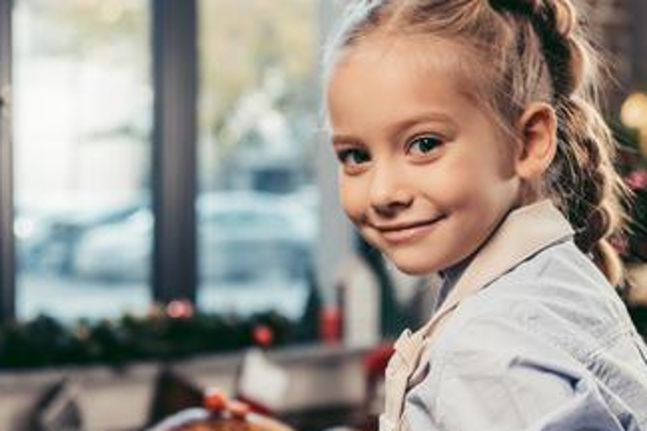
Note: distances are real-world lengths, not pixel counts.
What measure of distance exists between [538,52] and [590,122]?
11 cm

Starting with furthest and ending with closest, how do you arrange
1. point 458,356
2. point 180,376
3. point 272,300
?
point 272,300 → point 180,376 → point 458,356

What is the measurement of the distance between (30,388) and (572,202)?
3.35 m

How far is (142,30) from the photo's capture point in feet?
16.6

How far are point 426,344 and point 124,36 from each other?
13.1 feet

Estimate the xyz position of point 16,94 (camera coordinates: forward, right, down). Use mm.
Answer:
(4768, -1020, -401)

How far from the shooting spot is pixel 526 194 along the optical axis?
1.25 meters

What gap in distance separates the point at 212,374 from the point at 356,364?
639mm

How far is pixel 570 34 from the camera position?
1267mm

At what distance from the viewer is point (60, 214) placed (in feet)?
16.0

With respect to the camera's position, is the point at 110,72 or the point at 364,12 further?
the point at 110,72

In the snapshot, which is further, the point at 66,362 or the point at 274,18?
the point at 274,18

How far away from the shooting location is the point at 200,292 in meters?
5.19

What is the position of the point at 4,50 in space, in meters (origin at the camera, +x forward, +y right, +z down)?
(4.69, -1.04, -0.54)

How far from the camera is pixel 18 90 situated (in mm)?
4781

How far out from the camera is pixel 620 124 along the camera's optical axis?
5516 mm

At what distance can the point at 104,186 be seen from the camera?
16.4 ft

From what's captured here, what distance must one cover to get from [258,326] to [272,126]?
798 millimetres

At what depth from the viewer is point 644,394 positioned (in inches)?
44.0

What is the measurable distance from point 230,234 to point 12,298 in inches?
36.0

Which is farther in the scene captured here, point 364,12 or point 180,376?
point 180,376

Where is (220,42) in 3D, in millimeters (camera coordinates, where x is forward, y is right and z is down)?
(5242, -376, -631)

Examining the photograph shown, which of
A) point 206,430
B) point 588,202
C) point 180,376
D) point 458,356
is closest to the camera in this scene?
point 458,356
